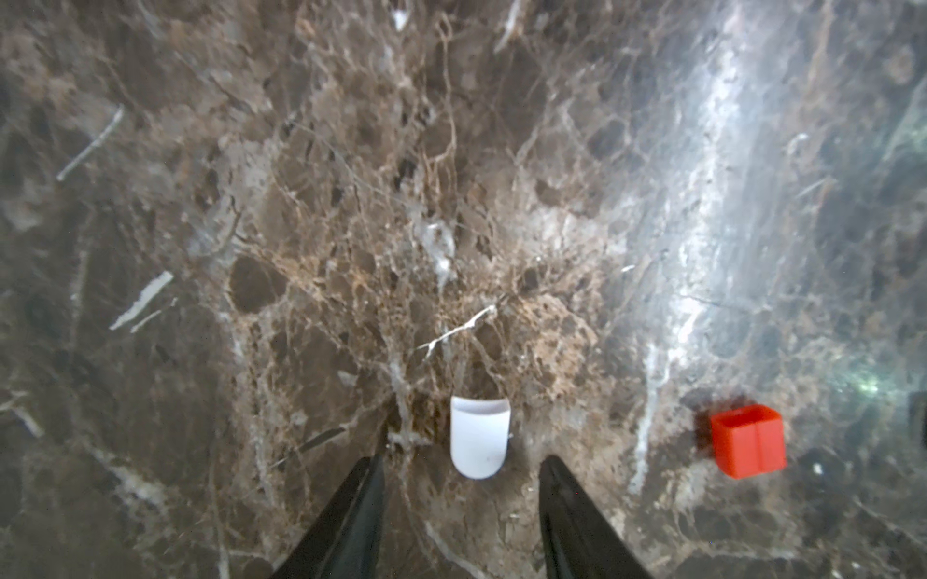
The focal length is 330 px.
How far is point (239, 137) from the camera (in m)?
0.089
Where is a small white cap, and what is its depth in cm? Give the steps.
Pixel: (480, 435)
Opposite edges: (450, 437), (508, 440)
Span in pixels = √((508 − 450)² + (440 − 437)²) = 58 px
Real span ≈ 1.7 cm
Depth = focal length × real span ÷ span in pixels = 330 × 1.7 ÷ 58 = 9.7 cm
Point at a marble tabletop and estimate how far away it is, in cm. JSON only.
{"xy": [351, 200], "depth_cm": 9.2}
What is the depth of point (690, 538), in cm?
10.9
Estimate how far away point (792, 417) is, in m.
0.102
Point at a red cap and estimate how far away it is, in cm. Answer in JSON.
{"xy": [747, 440], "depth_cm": 9.5}
